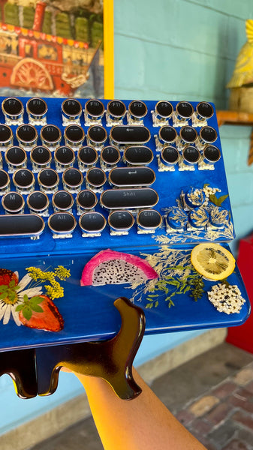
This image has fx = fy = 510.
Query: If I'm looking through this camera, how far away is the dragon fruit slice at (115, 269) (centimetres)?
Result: 40.4 centimeters
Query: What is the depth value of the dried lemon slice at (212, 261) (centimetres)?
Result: 42.3 centimeters
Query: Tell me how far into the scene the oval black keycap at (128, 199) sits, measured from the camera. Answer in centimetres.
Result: 42.2 centimeters
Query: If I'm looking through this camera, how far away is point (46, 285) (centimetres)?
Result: 38.3 centimeters
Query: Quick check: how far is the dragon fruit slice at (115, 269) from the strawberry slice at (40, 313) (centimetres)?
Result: 7.4 centimeters
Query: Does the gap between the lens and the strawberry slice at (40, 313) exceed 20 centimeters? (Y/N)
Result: Y
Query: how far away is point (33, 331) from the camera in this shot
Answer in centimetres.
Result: 35.7 centimeters
